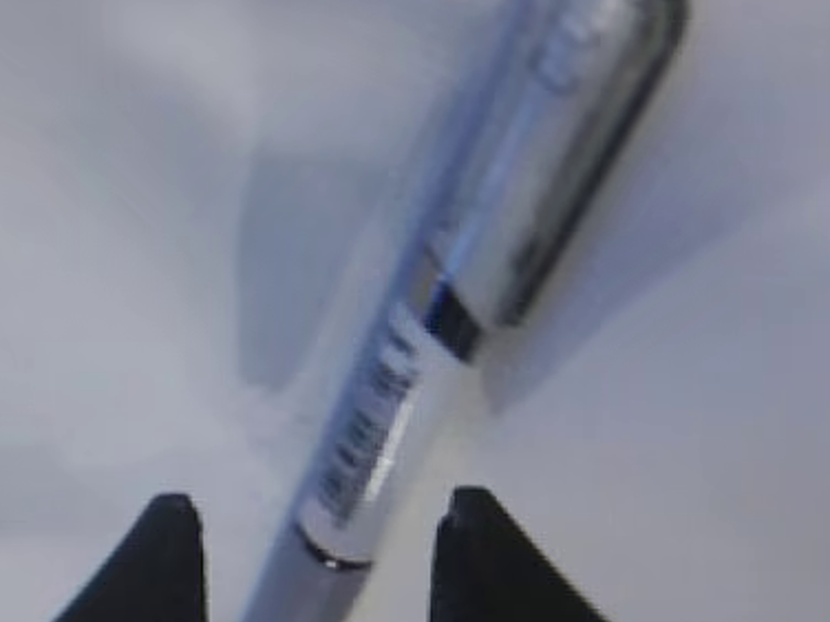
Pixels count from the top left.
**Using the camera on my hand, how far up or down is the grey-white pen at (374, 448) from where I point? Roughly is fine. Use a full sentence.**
In the tool frame, the up-or-down offset from the tool line to the grey-white pen at (374, 448) is 3 mm up.

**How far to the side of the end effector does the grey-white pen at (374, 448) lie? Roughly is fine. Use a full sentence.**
Laterally, the grey-white pen at (374, 448) lies away from the gripper tips by 8 mm right.

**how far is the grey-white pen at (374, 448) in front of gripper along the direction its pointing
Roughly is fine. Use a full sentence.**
Projected onto the approach axis, the distance from the fingertips to the grey-white pen at (374, 448) comes to 11 mm.

